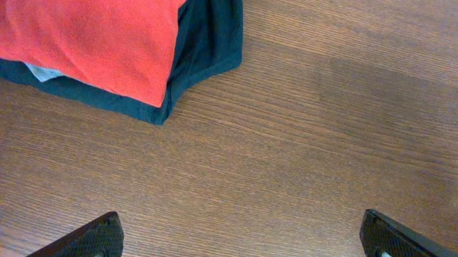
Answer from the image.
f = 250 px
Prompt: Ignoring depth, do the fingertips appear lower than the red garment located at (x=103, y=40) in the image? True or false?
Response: True.

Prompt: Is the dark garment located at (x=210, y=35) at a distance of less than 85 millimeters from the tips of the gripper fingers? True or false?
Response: false

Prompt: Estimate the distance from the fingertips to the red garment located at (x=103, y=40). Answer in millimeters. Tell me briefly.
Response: 148 millimeters away.

